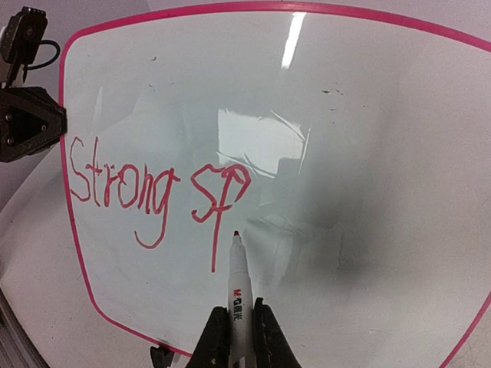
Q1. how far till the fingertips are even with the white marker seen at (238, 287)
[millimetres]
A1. 6 mm

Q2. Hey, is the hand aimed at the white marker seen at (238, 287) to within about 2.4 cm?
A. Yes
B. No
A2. A

